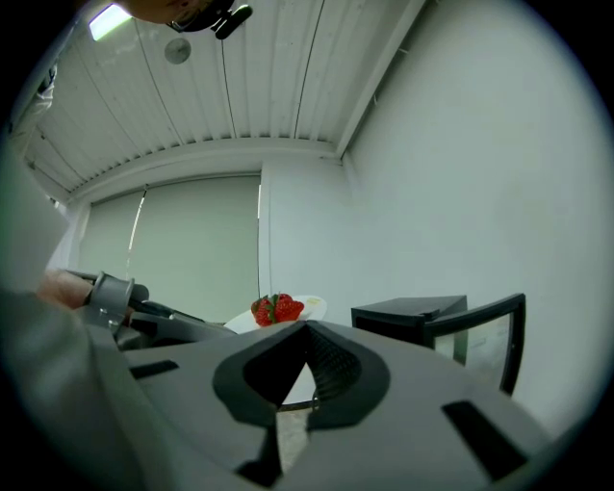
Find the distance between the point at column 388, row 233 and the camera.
1.1 m from the camera.
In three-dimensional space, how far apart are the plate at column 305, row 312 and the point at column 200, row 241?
About 1.6 m.
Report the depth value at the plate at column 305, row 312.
Around 0.2 m.
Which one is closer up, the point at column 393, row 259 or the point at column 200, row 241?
I'd say the point at column 393, row 259.
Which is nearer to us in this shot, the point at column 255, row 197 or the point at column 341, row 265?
Should be the point at column 341, row 265.
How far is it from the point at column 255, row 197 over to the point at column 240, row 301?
Around 1.1 m, point to point.
